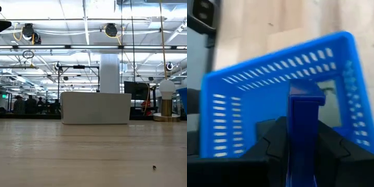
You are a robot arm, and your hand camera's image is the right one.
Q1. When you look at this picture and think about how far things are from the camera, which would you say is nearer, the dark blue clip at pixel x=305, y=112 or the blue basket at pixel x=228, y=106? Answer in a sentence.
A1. The nearer to the camera, of the dark blue clip at pixel x=305, y=112 and the blue basket at pixel x=228, y=106, is the dark blue clip.

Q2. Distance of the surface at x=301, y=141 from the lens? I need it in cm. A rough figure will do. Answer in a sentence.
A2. The distance between the lens and the surface at x=301, y=141 is 8 centimeters.

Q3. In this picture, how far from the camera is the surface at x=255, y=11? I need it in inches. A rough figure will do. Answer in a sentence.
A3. In this image, the depth of the surface at x=255, y=11 is roughly 10 inches.

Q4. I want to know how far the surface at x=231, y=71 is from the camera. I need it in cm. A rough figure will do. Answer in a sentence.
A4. Relative to the camera, the surface at x=231, y=71 sits at a depth of 17 centimeters.

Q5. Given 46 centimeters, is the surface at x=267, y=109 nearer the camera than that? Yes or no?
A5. yes

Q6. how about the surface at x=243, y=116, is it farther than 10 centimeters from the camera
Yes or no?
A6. yes

